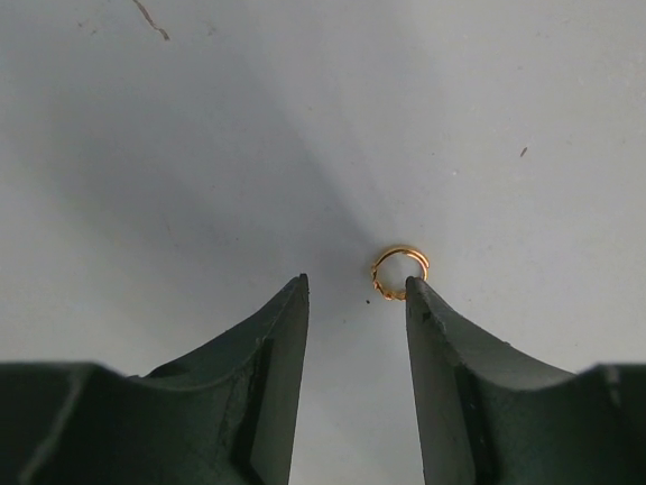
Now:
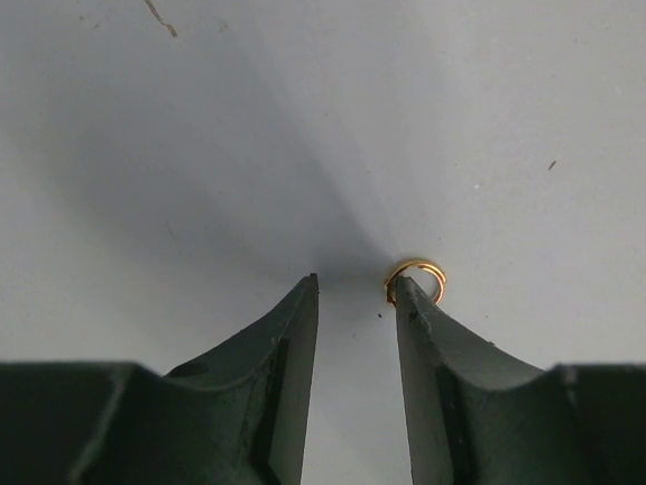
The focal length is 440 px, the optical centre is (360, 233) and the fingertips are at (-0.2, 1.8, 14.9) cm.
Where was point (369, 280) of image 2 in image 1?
[357, 267]
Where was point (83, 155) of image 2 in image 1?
[82, 157]
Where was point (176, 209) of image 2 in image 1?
[172, 206]
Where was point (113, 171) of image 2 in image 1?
[111, 171]
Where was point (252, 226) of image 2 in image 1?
[245, 219]
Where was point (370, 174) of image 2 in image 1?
[354, 165]
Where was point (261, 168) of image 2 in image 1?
[252, 163]
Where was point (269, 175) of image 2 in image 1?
[260, 169]
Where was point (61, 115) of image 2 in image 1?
[60, 118]
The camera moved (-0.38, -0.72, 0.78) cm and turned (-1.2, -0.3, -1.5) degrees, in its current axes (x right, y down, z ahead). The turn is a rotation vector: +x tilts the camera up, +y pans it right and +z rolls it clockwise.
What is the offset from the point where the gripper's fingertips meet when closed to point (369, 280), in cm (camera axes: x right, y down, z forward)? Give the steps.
Same point in image 1: (357, 267)
Lens distortion: small
With the camera's turn undone = (357, 267) rotated by (1.2, 0.3, 1.5) degrees = (359, 258)
Shift in y = 258 - 280 = -22 px
Pixels from centre = 258 - 233 = 25 px
Depth = (focal length * move down - pixels from centre * move ahead) / shift = (440 * (-0.72) - 25 * 0.78) / (-22) = (-316.8 - 19.5) / (-22) = -336.3 / (-22) = 15.3 cm
Right of the camera = (x - centre x) * depth / focal length = (369 - 360) * 15.3 / 440 = 0.3 cm
Down from the camera = (y - centre y) * depth / focal length = (280 - 233) * 15.3 / 440 = 1.6 cm
Offset = (right, down, depth) - fingertips = (0.3, 1.6, 15.3) - (-0.2, 1.8, 14.9) = (0.5, -0.2, 0.4) cm
Would the fingertips close on that exact spot? yes
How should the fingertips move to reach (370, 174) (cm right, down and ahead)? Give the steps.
Same point in image 1: (354, 165)
Lens distortion: small
With the camera's turn undone = (354, 165) rotated by (1.2, 0.3, 1.5) degrees = (358, 155)
Shift in y = 155 - 174 = -19 px
Pixels from centre = 155 - 233 = -78 px
Depth = (focal length * move down - pixels from centre * move ahead) / shift = (440 * (-0.72) - (-78) * 0.78) / (-19) = (-316.8 - (-60.84)) / (-19) = -255.96 / (-19) = 13.5 cm
Right of the camera = (x - centre x) * depth / focal length = (370 - 360) * 13.5 / 440 = 0.3 cm
Down from the camera = (y - centre y) * depth / focal length = (174 - 233) * 13.5 / 440 = -1.8 cm
Offset = (right, down, depth) - fingertips = (0.3, -1.8, 13.5) - (-0.2, 1.8, 14.9) = (0.5, -3.6, -1.4) cm
Would the fingertips close on that exact spot? no
